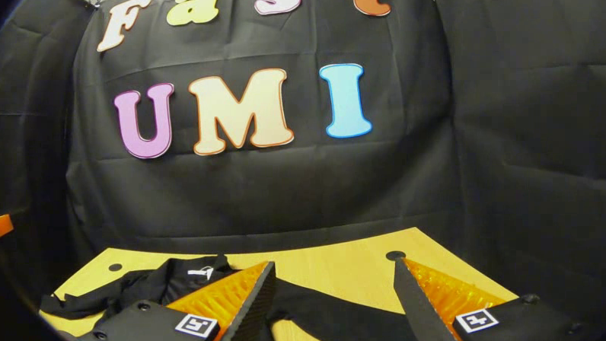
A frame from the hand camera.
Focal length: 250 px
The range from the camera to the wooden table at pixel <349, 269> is 55 centimeters.
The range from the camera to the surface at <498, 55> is 60 centimeters.
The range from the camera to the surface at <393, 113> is 88 centimeters.
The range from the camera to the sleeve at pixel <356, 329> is 34 centimeters.
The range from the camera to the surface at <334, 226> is 92 centimeters.
